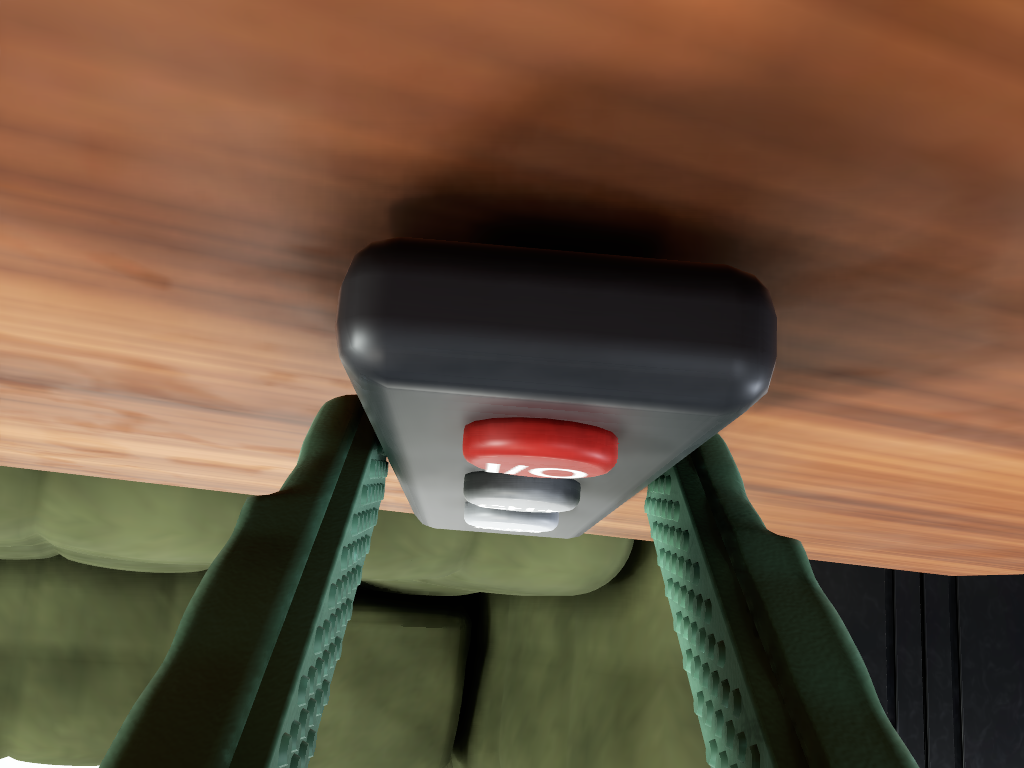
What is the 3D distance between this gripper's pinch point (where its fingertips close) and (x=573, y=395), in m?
0.073

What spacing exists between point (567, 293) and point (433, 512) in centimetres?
11.9

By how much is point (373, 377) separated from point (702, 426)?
35mm

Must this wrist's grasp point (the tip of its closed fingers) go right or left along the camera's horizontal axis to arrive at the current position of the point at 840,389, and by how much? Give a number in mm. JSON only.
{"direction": "right", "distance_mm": 53}

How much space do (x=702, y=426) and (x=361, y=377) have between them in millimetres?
36

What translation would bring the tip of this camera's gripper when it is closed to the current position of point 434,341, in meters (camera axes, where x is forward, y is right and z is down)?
(-0.075, -0.009, -0.016)

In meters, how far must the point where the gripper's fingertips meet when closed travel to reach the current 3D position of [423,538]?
0.794

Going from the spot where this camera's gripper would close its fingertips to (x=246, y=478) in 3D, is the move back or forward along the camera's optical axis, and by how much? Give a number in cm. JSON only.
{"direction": "forward", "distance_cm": 16.3}

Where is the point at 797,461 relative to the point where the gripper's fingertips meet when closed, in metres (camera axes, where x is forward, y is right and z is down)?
(0.059, 0.065, 0.006)

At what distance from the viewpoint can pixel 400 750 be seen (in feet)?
4.516

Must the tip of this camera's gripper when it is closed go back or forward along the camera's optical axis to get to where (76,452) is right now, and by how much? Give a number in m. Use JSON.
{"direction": "forward", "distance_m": 0.132}

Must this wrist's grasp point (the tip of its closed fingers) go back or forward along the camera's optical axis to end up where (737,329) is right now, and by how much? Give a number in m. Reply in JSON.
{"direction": "back", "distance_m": 0.074}

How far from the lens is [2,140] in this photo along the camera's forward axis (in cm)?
9.5

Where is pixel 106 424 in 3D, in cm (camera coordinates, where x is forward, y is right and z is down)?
(24.7, -10.3, 1.0)

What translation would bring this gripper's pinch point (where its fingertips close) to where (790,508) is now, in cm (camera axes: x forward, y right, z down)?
(13.6, 8.6, 2.7)

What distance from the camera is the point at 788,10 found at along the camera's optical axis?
6.7 cm

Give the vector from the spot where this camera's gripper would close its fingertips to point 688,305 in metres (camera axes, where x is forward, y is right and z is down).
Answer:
(-0.073, 0.016, -0.020)

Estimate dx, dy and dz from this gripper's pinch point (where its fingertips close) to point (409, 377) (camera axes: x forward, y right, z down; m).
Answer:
(-0.073, -0.011, -0.013)

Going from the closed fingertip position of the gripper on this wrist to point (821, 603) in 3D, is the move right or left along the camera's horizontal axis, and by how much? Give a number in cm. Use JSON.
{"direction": "right", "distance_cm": 3.5}

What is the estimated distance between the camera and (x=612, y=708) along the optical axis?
1057 mm
